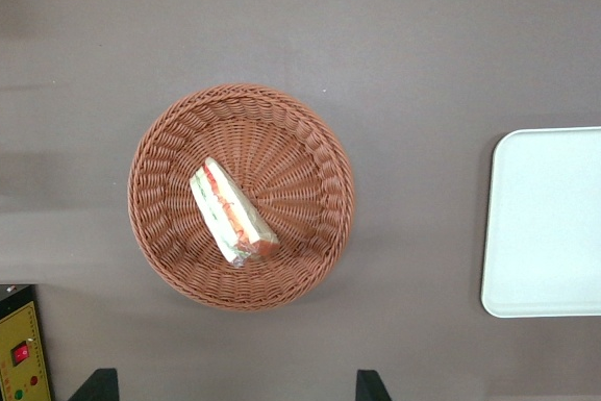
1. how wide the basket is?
11.4 inches
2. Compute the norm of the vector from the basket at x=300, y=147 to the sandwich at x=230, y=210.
5.5 inches
